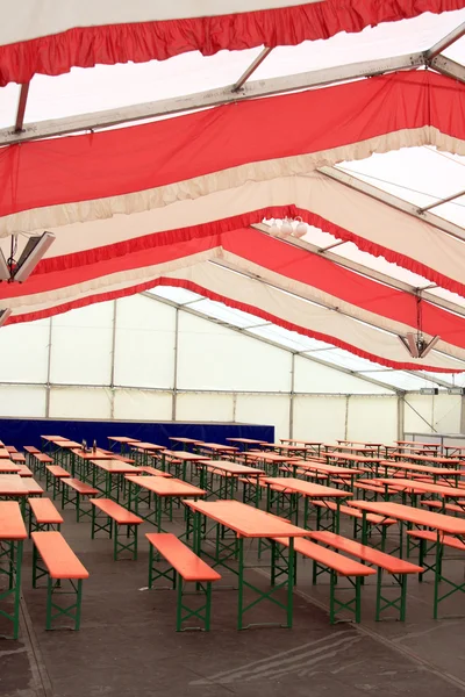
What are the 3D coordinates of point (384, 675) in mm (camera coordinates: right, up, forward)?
(906, -1955, 4488)

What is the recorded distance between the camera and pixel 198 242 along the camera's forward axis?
11406 mm

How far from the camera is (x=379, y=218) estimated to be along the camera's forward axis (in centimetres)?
911

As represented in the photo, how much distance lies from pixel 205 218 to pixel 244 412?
14.4 m

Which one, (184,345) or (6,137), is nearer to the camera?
(6,137)

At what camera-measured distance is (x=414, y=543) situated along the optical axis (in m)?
9.33

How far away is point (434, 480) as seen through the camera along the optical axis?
1006 cm

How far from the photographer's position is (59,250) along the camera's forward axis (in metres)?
8.03

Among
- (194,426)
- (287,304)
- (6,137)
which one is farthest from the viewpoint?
(194,426)

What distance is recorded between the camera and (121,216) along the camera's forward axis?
8055 mm

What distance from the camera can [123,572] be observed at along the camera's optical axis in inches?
283

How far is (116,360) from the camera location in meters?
21.0

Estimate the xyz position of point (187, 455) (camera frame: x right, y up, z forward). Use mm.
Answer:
(-685, -1647, 11508)

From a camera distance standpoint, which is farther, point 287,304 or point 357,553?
point 287,304

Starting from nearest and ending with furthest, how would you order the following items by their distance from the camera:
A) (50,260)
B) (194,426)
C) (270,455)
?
(50,260) → (270,455) → (194,426)

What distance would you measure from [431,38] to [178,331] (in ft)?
52.3

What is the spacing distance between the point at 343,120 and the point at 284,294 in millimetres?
8410

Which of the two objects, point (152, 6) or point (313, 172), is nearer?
point (152, 6)

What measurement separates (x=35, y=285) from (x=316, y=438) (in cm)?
1402

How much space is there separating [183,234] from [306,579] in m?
3.84

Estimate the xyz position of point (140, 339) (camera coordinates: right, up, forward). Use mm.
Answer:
(-2612, 246, 21234)

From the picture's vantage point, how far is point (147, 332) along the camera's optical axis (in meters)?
21.3

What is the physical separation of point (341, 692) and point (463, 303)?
9.31m
